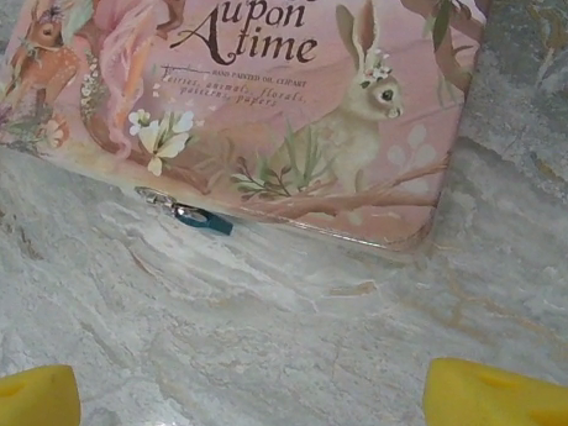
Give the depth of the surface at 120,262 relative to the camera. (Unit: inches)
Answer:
12.3
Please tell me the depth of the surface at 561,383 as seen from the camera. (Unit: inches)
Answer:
9.1
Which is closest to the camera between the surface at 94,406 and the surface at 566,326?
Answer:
surface at 566,326
